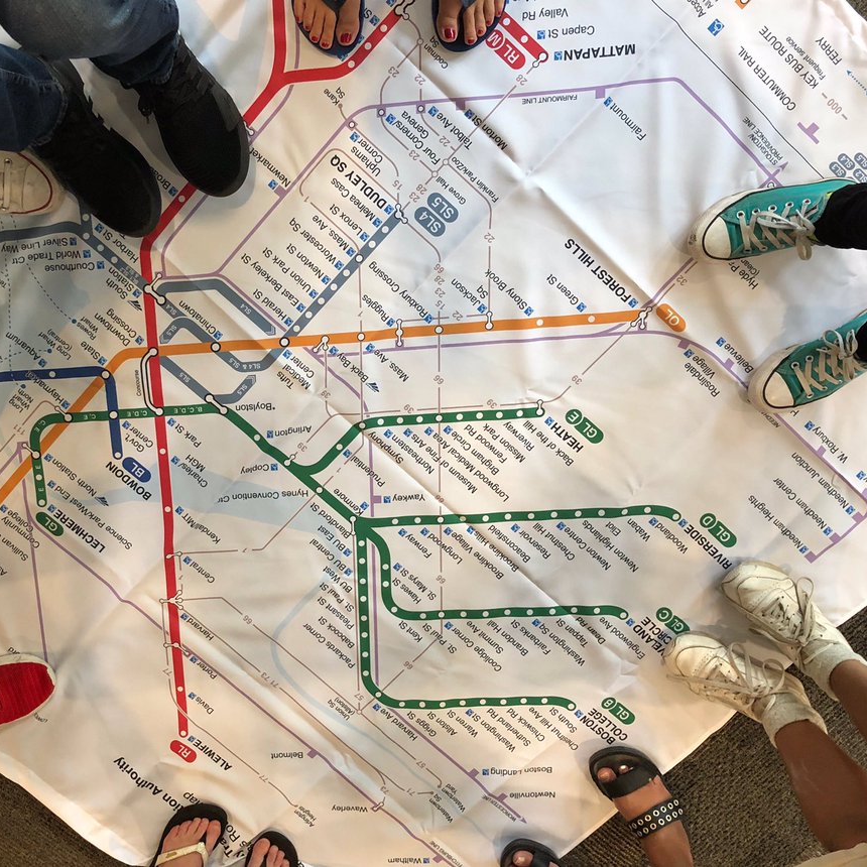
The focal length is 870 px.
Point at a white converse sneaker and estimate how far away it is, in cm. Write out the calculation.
Location: (740, 680)
Edge pixels: (668, 647), (826, 727)
Apparent size = √((826 - 668)² + (727 - 647)²) = 177 px
Physical size ≈ 26.0 cm
Distance = focal length · physical size / apparent size = 870 · 26.0 / 177 = 127.8 cm
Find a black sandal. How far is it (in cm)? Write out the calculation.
Location: (633, 785)
Edge pixels: (601, 750), (667, 825)
Apparent size = √((667 - 601)² + (825 - 750)²) = 100 px
Physical size ≈ 15.2 cm
Distance = focal length · physical size / apparent size = 870 · 15.2 / 100 = 132.2 cm
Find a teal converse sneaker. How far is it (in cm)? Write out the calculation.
Location: (762, 222)
Edge pixels: (688, 244), (851, 181)
Apparent size = √((851 - 688)² + (244 - 181)²) = 175 px
Physical size ≈ 24.7 cm
Distance = focal length · physical size / apparent size = 870 · 24.7 / 175 = 122.8 cm
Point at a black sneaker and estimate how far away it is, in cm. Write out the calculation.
Location: (100, 162)
Edge pixels: (48, 65), (145, 234)
Apparent size = √((145 - 48)² + (234 - 65)²) = 195 px
Physical size ≈ 27.9 cm
Distance = focal length · physical size / apparent size = 870 · 27.9 / 195 = 124.5 cm
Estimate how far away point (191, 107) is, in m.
1.225
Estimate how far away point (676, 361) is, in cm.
129.0
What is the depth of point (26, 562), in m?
1.364
